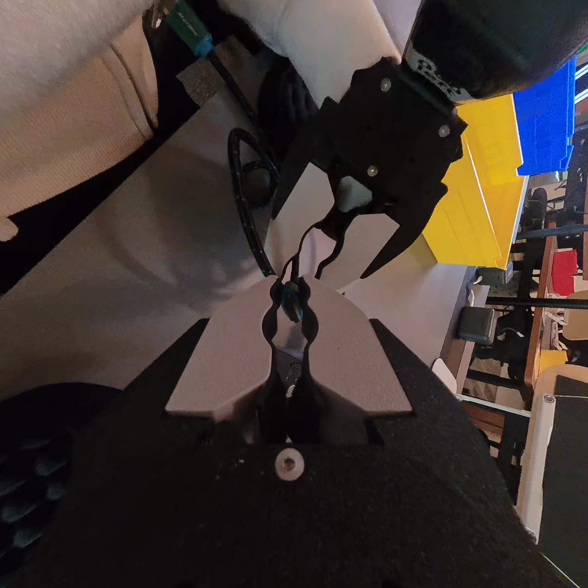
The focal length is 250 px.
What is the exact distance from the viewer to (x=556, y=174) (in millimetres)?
3067

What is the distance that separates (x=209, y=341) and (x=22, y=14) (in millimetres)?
123

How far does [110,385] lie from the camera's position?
163 millimetres

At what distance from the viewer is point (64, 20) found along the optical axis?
88 millimetres

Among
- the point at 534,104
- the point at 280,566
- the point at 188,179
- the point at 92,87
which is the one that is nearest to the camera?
the point at 280,566

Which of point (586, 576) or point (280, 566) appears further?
point (586, 576)

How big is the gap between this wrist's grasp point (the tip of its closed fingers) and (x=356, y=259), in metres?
0.05

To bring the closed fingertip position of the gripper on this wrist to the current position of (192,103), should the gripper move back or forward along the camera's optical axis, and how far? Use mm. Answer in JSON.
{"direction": "forward", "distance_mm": 48}

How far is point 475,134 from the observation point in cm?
43.2

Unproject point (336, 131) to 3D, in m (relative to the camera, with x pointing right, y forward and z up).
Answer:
(0.024, 0.138, 0.091)

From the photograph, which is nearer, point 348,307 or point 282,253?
point 348,307

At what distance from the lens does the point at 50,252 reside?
14.2cm

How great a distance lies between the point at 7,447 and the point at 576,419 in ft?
2.06

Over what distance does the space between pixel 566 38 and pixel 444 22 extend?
29mm

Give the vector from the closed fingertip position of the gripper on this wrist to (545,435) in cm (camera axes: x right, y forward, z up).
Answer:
(38.0, 22.6, -22.0)

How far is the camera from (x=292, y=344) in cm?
26.1

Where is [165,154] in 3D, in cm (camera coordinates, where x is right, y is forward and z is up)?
(-9.2, 17.6, 10.0)

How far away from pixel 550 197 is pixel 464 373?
3552mm

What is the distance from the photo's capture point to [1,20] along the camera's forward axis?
7.8 cm

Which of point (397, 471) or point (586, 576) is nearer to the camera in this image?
point (397, 471)

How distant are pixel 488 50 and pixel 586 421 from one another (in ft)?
1.79

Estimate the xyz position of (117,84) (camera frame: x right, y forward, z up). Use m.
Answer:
(-0.105, 0.147, 0.125)

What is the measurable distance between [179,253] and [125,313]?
56 mm

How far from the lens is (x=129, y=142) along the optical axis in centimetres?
16.9

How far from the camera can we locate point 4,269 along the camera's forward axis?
0.480ft

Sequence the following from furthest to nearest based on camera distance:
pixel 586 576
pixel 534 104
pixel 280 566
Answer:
pixel 534 104
pixel 586 576
pixel 280 566

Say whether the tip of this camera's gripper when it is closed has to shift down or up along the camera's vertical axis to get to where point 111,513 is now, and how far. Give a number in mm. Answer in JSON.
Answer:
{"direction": "down", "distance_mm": 46}
